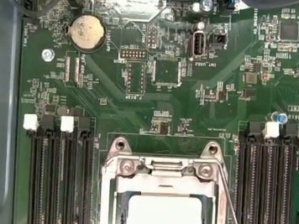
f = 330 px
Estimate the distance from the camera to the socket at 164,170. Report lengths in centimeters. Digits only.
19.6
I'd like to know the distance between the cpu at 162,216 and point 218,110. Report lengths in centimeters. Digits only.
7.1
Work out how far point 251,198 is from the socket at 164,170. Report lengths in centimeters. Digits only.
5.6
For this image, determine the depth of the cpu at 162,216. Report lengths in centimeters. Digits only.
19.4
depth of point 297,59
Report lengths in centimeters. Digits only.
20.5
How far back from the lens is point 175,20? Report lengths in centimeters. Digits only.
20.2
